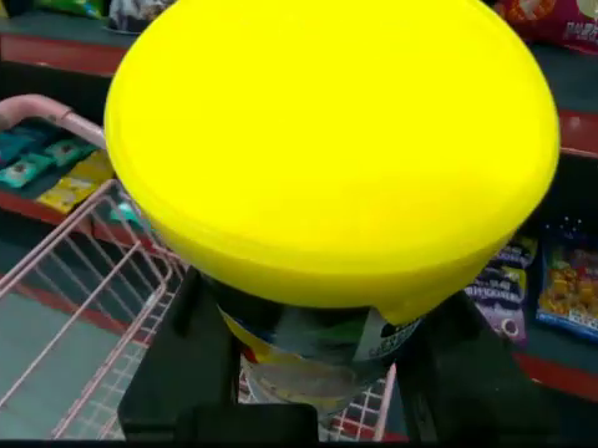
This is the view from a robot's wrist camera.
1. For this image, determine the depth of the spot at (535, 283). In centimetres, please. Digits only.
73.5
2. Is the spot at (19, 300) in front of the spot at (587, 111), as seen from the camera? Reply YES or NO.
NO.
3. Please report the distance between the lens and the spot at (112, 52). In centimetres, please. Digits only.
55.9
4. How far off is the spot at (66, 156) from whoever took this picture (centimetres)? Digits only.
101.6
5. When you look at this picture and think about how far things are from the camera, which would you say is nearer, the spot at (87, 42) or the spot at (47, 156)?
spot at (87, 42)
